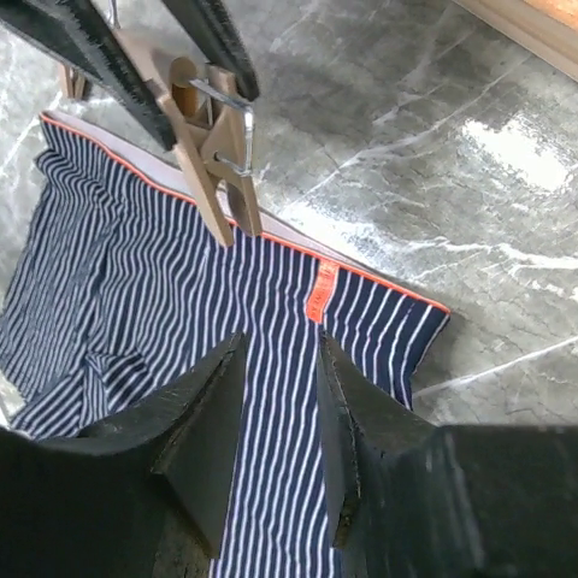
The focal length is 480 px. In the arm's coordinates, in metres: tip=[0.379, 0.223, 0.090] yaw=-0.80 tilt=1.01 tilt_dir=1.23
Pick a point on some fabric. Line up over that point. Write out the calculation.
Fabric: pixel (124, 292)
Going straight down, the gripper lands at: (371, 327)
Offset right in the image ≈ -0.177 m
Offset up in the image ≈ 0.012 m
Image right, in the arm's axes = (cos(yaw), sin(yaw)) = (cos(-0.80), sin(-0.80)) = (0.697, -0.717)
Image up, in the arm's axes = (-sin(yaw), cos(yaw)) = (0.717, 0.697)
Move = offset right × image right + offset up × image up = -0.177 × (0.697, -0.717) + 0.012 × (0.717, 0.697) = (-0.115, 0.135) m
New position = tip + move = (0.379, 0.223) + (-0.115, 0.135) = (0.264, 0.358) m
Length of the move = √((-0.115)² + 0.135²) = 0.177 m
Lined up already (within 0.02 m)? 0.177 ≥ 0.02, so no
